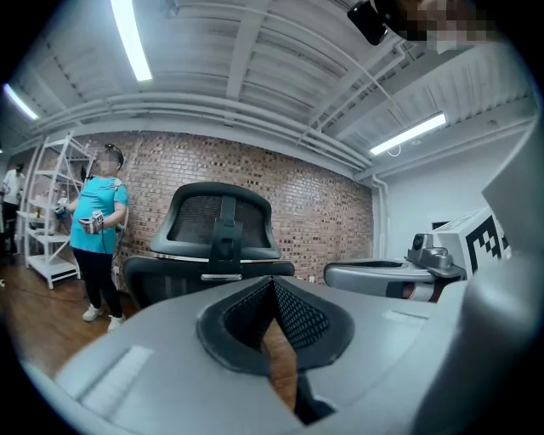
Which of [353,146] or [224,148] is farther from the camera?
[353,146]

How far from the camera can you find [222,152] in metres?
1.640

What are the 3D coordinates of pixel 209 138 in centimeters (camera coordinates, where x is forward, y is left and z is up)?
(158.6, 91.4, 112.7)

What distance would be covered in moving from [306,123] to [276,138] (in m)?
0.588

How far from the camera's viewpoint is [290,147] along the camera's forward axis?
2043mm

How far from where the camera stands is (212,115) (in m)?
1.384

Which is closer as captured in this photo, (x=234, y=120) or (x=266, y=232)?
(x=266, y=232)

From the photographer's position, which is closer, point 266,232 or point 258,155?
point 266,232

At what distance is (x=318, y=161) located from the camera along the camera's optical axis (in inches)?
87.53

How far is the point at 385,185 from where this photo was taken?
7.459 ft

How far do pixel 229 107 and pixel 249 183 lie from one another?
44.31 inches

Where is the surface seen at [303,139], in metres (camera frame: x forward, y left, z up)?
(1.779, -0.484, 1.170)

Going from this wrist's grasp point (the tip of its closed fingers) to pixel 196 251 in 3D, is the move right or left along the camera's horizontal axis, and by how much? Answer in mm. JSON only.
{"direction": "left", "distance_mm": 174}

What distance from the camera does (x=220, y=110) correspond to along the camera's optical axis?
129.2 centimetres

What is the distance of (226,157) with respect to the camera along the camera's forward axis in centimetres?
165.6

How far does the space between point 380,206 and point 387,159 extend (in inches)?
40.68

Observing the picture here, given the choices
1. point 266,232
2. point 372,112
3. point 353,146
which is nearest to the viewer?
point 266,232

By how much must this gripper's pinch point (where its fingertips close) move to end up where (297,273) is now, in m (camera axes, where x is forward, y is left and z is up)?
(1.726, -0.381, -0.846)

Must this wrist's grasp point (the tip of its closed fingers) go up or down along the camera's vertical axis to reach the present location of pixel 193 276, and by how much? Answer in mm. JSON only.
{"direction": "down", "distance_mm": 89}

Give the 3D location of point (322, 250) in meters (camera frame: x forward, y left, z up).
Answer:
(2.049, -0.849, -0.593)

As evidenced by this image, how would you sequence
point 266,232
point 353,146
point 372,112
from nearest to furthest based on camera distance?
1. point 266,232
2. point 372,112
3. point 353,146

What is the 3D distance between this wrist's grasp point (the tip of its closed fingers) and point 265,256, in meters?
0.234

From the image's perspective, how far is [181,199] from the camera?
278 mm

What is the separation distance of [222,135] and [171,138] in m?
0.752

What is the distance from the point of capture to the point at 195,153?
4.936 ft

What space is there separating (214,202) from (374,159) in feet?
10.670

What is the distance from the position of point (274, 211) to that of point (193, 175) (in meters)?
1.216
